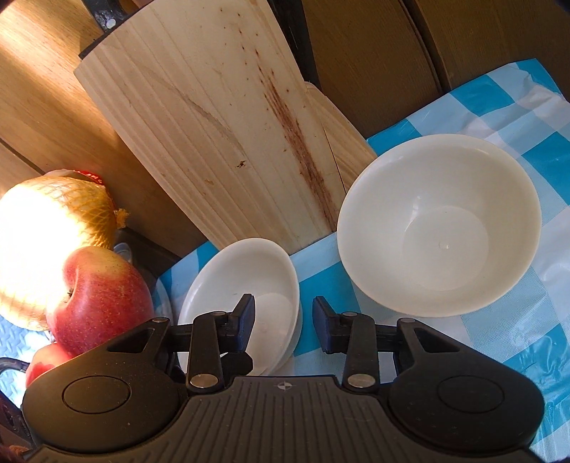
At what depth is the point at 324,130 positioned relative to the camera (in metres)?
0.145

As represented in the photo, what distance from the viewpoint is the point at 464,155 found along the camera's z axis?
0.415ft

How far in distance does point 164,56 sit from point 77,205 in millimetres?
142

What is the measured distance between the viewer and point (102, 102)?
0.356ft

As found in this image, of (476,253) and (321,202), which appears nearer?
(476,253)

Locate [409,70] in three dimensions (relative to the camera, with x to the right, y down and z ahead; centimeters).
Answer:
(11.2, -15.3, 18.3)

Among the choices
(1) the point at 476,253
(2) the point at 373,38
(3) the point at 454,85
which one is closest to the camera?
(1) the point at 476,253

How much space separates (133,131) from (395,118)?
0.223 meters

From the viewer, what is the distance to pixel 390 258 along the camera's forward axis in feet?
0.494

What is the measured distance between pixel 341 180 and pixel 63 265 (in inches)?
7.72

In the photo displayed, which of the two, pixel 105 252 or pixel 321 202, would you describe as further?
pixel 321 202

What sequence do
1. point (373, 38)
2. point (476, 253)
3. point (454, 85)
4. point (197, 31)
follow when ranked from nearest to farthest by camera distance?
point (197, 31), point (476, 253), point (373, 38), point (454, 85)

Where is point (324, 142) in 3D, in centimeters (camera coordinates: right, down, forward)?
(2.4, -5.9, 15.1)

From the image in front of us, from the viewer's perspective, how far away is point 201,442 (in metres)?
0.036

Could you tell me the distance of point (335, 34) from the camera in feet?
0.521

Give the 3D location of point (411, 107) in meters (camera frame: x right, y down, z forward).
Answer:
(0.122, -0.129, 0.211)

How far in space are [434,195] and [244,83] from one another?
13.0cm

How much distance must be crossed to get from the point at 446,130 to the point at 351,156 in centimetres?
10.9

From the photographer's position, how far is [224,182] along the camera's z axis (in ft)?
0.539

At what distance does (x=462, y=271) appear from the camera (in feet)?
0.432

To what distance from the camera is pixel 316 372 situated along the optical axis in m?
0.158

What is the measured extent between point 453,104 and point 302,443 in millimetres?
270

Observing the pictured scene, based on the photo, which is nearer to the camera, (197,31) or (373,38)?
(197,31)
